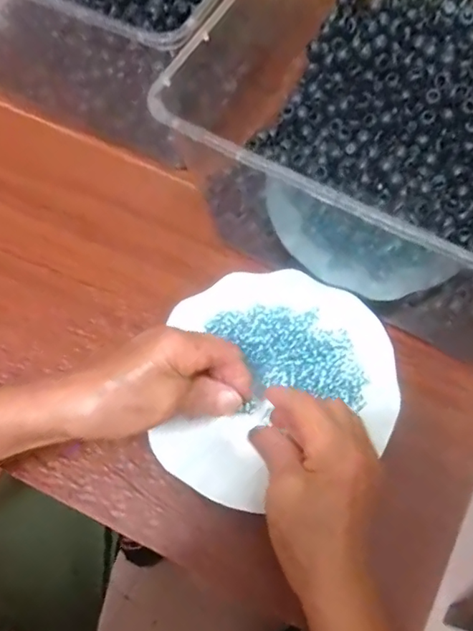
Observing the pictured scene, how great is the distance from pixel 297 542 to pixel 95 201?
352 mm

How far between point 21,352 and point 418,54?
41.9 centimetres

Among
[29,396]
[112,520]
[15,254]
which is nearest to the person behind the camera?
[29,396]

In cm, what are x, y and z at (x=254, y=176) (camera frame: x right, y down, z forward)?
(1.6, -10.7, 43.7)

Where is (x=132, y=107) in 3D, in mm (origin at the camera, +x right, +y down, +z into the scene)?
(-86, -173, 482)

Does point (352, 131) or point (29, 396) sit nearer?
point (29, 396)

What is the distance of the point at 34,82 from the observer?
1.754 ft

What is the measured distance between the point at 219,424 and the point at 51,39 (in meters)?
0.40

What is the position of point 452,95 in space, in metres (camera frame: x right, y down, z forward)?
(0.179, -0.177, 0.447)

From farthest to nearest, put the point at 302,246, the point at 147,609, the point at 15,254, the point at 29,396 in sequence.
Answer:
the point at 147,609 > the point at 15,254 > the point at 302,246 > the point at 29,396

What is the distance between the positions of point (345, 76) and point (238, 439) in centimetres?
33.9

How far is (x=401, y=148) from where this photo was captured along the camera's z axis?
1.511 feet

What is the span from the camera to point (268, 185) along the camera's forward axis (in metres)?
0.44

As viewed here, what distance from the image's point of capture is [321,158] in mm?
475

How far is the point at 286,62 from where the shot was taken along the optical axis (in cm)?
52.1

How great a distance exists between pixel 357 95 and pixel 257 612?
0.72 m

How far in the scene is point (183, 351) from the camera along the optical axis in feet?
1.03

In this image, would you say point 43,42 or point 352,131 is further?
point 43,42

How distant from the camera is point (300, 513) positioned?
26.9 centimetres

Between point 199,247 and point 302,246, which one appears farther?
point 199,247

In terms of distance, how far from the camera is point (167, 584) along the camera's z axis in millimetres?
808

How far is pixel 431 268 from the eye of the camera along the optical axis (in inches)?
15.34

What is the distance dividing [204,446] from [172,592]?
0.56 m
